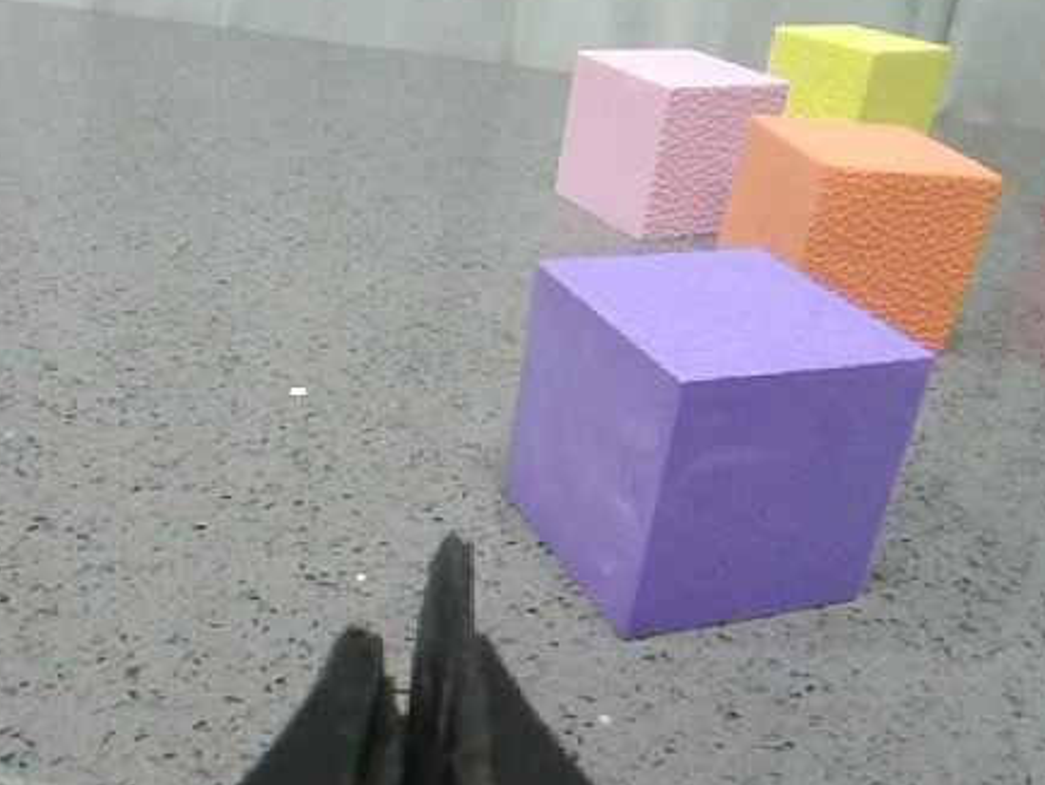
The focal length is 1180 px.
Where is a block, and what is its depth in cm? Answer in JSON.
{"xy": [716, 412], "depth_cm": 22.0}
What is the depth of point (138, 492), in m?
0.271
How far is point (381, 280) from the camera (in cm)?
40.4
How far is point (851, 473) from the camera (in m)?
0.240
